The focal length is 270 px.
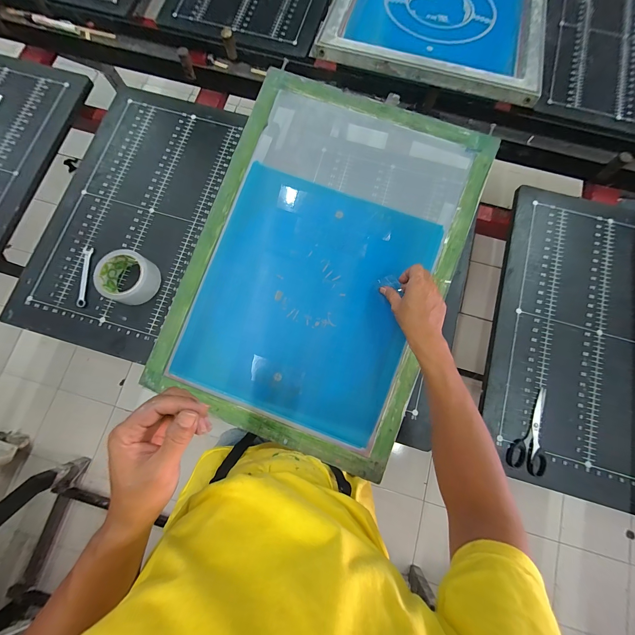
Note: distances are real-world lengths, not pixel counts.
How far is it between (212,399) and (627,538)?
6.568 feet

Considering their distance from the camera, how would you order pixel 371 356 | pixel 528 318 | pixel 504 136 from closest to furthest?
pixel 371 356 → pixel 528 318 → pixel 504 136

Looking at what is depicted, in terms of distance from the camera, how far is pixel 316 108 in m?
0.526

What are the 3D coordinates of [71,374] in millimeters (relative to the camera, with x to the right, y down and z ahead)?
(-1320, 303, 1451)

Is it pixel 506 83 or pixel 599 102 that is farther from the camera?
pixel 599 102

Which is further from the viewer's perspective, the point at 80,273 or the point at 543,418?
the point at 80,273

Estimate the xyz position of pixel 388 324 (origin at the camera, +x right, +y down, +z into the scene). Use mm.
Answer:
(129, 13, 493)

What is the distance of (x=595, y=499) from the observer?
1.622 feet

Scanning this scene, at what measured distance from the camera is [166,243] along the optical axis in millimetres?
600

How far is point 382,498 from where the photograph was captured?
133.6 centimetres

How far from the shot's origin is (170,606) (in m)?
0.204

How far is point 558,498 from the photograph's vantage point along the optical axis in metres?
1.305

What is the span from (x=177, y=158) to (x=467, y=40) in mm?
745

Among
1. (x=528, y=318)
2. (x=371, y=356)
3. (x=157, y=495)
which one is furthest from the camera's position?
(x=528, y=318)

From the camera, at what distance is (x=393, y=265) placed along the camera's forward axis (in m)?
0.500

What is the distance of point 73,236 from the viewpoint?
1.911 ft

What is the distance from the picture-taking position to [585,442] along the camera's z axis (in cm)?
50.3

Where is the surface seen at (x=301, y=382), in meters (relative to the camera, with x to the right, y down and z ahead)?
(-0.029, 0.115, 0.481)

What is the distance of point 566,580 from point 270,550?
1914mm

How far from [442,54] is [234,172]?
0.571 m

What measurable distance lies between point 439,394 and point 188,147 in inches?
28.87

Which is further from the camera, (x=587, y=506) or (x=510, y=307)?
(x=587, y=506)

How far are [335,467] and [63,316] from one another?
607 mm
